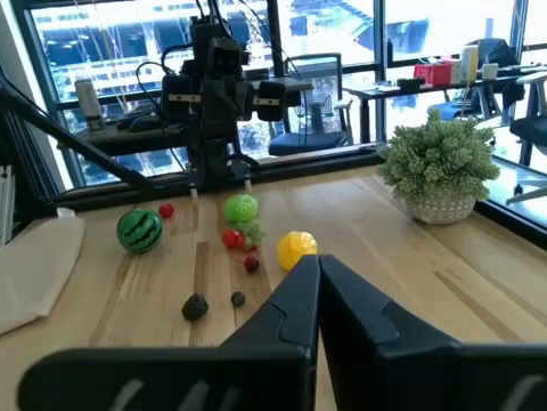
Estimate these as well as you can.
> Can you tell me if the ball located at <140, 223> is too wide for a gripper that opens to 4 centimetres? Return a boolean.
true
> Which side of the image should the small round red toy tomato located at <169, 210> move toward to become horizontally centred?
right
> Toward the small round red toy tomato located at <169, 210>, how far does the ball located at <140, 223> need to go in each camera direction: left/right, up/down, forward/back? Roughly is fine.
0 centimetres to the right / 2 centimetres up / 13 centimetres forward
